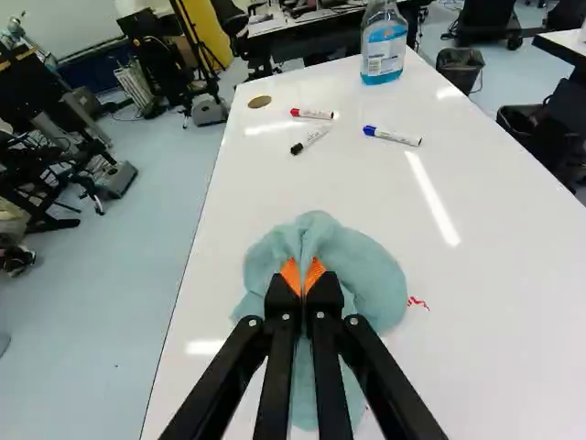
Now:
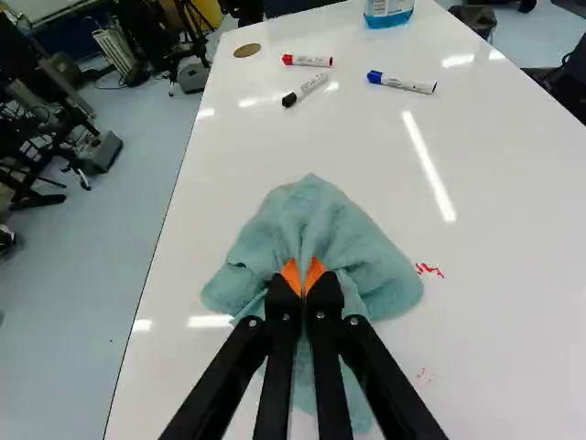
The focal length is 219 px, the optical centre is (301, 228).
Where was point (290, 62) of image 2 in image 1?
[297, 115]
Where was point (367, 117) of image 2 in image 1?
[364, 166]
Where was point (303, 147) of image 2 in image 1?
[309, 191]
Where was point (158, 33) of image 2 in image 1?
[175, 72]
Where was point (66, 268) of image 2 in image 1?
[75, 290]
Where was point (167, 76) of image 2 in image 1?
[181, 111]
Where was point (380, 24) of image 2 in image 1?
[374, 81]
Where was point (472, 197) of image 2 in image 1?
[452, 238]
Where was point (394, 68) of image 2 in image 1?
[386, 122]
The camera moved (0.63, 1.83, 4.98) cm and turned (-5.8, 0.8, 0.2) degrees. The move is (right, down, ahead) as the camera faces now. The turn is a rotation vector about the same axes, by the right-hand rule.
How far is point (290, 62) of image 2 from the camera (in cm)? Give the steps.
In image 1: (297, 115)
Lens distortion: small
With the camera's turn undone = (297, 115) rotated by (5.8, -0.8, -0.2) degrees = (293, 85)
Disparity in y = 85 − 62 = 23 px
Pixels from centre = 85 − 228 = -143 px
Depth = (focal length × move down − pixels from centre × move ahead) / disparity = (219 × 1.83 − (-143) × 4.98) / 23 = (400.77 − (-712.14)) / 23 = 1112.91 / 23 = 48.4 cm
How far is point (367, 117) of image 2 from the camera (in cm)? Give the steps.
In image 1: (364, 166)
Lens distortion: small
With the camera's turn undone = (364, 166) rotated by (5.8, -0.8, -0.2) degrees = (363, 141)
Disparity in y = 141 − 117 = 24 px
Pixels from centre = 141 − 228 = -87 px
Depth = (focal length × move down − pixels from centre × move ahead) / disparity = (219 × 1.83 − (-87) × 4.98) / 24 = (400.77 − (-433.26)) / 24 = 834.03 / 24 = 34.8 cm
